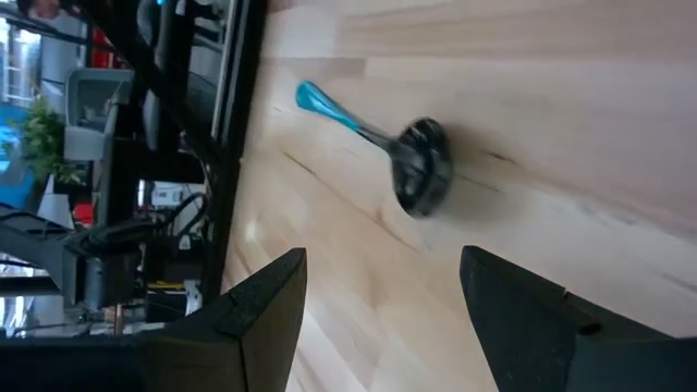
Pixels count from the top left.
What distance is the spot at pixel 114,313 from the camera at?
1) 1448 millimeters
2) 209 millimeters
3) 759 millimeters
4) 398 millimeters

4) 398 millimeters

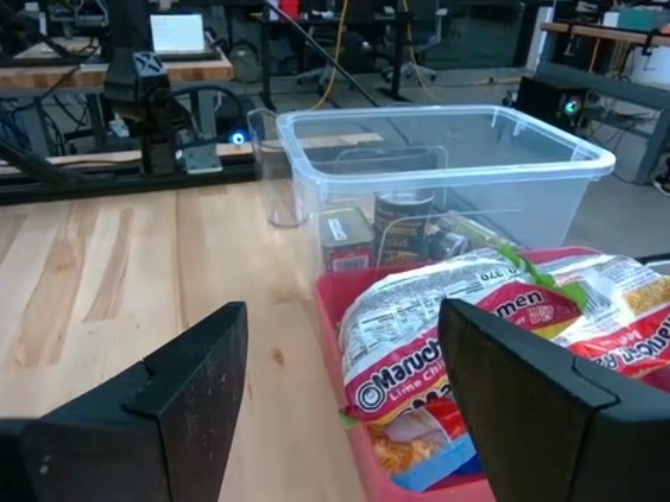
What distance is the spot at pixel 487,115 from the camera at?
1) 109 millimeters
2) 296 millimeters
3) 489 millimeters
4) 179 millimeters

3) 489 millimeters

